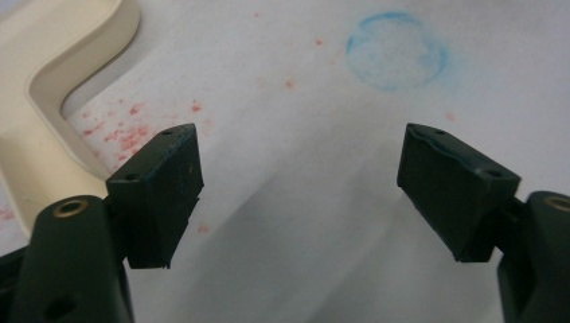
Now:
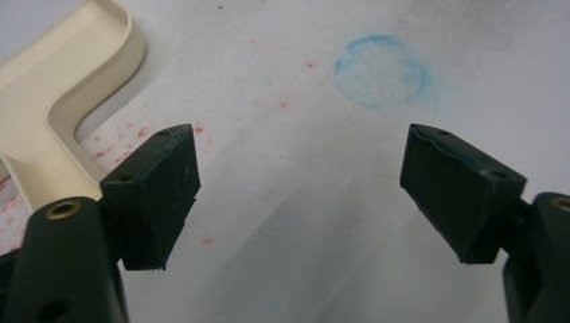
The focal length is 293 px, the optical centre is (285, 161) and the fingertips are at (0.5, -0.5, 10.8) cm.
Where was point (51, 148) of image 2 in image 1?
[35, 123]
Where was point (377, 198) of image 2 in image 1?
[387, 187]
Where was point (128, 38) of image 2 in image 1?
[119, 6]
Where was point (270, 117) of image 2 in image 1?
[274, 97]
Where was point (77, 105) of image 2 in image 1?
[63, 77]
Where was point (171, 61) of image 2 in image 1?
[168, 33]
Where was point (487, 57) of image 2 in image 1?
[513, 38]
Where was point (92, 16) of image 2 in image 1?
out of view
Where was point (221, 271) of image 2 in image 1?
[216, 262]
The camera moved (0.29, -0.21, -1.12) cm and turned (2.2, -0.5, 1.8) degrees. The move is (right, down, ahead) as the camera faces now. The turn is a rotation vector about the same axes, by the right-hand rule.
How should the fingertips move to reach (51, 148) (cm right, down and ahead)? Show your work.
In image 1: (35, 123)
Lens distortion: small
With the camera's turn undone = (35, 123) rotated by (-2.2, 0.5, -1.8) degrees = (39, 142)
Shift in x = 39 − 51 = -12 px
Pixels from centre = 39 − 285 = -246 px
Depth = (focal length × move right − pixels from centre × move ahead) / shift = (293 × 0.29 − (-246) × (-1.12)) / (-12) = (84.97 − 275.52) / (-12) = -190.55 / (-12) = 15.9 cm
Right of the camera = (x − centre x) × depth / focal length = (51 − 285) × 15.9 / 293 = -12.7 cm
Down from the camera = (y − centre y) × depth / focal length = (148 − 161) × 15.9 / 293 = -0.7 cm
From the fingertips = (right, down, depth) − fingertips = (-12.7, -0.7, 15.9) − (0.5, -0.5, 10.8) = (-13.2, -0.2, 5.1) cm
Between the fingers? no
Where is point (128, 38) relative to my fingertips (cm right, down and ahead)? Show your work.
In image 1: (119, 6)
Lens distortion: small
With the camera's turn undone = (119, 6) rotated by (-2.2, 0.5, -1.8) degrees = (121, 26)
Shift in y = 26 − 38 = -12 px
Pixels from centre = 26 − 161 = -135 px
Depth = (focal length × move down − pixels from centre × move ahead) / shift = (293 × (-0.21) − (-135) × (-1.12)) / (-12) = (-61.53 − 151.2) / (-12) = -212.73 / (-12) = 17.7 cm
Right of the camera = (x − centre x) × depth / focal length = (128 − 285) × 17.7 / 293 = -9.5 cm
Down from the camera = (y − centre y) × depth / focal length = (38 − 161) × 17.7 / 293 = -7.4 cm
From the fingertips = (right, down, depth) − fingertips = (-9.5, -7.4, 17.7) − (0.5, -0.5, 10.8) = (-10.0, -6.9, 6.9) cm
Between the fingers? no
